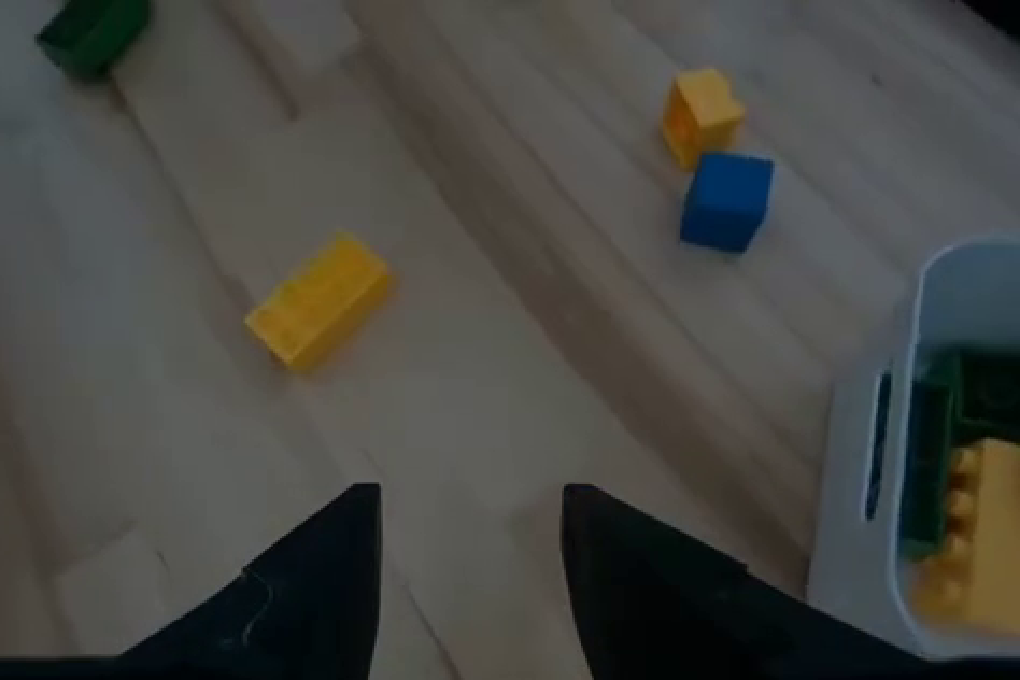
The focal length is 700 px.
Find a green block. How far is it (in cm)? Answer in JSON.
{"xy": [87, 50], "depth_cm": 39.7}
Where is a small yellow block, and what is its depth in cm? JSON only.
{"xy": [321, 304], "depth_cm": 31.5}
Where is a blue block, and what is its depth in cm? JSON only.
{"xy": [728, 196], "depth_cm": 29.5}
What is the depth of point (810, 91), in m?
0.343
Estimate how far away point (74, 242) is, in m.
0.373
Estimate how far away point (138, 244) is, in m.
0.366
